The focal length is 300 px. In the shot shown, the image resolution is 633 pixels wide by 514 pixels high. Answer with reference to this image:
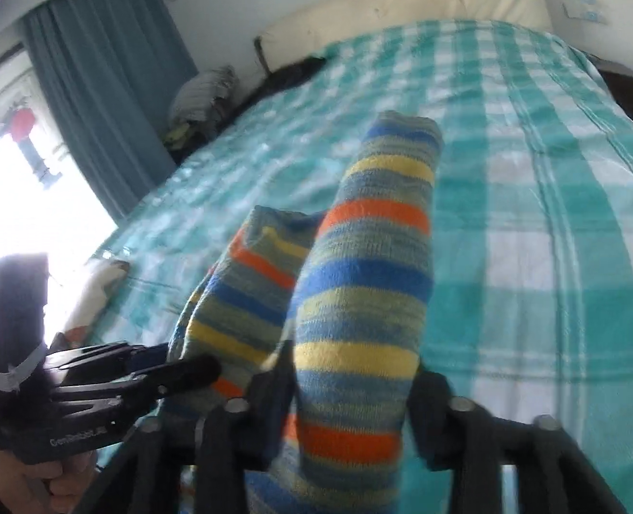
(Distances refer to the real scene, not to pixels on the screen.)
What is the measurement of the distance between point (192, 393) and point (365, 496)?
0.115 meters

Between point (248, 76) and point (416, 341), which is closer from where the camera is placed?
point (416, 341)

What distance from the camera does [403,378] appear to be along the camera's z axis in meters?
0.083

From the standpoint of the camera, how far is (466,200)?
13.20 inches

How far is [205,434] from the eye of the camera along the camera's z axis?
0.208ft

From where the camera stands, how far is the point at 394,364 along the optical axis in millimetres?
84

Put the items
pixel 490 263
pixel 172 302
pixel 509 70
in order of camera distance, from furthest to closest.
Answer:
pixel 509 70 > pixel 172 302 > pixel 490 263

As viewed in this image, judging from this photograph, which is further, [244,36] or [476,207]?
[244,36]

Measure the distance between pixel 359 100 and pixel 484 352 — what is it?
954 millimetres

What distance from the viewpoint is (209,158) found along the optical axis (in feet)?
3.835

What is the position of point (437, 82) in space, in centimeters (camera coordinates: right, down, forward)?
(36.7, -56.6, 77.0)

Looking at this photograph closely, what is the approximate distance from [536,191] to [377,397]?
360 millimetres

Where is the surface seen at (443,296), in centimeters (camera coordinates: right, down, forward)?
(12.2, 3.7, 26.3)

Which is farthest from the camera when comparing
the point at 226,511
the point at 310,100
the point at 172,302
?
the point at 310,100

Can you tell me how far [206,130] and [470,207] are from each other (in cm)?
224.6

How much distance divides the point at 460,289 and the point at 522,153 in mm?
282

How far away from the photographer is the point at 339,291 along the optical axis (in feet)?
0.311

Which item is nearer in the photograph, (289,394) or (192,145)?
(289,394)

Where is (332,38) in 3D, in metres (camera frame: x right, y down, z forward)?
(0.050, -1.167, 1.262)

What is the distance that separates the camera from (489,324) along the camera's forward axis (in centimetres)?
22.2

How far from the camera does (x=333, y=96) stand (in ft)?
3.505

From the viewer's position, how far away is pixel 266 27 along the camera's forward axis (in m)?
1.442

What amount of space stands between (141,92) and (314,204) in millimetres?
2216
